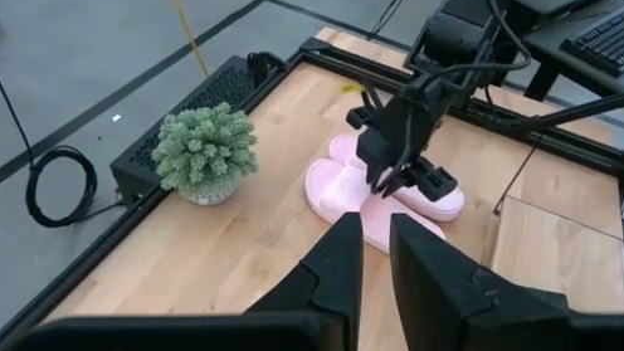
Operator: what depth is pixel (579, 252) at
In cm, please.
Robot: 59.6 cm.
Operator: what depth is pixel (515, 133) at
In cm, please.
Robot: 84.7 cm.
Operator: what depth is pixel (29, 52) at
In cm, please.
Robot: 229.3 cm.
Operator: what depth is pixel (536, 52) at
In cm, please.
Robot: 104.6 cm.
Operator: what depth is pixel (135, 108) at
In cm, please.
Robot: 206.8 cm.
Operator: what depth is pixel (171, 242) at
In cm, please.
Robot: 60.7 cm.
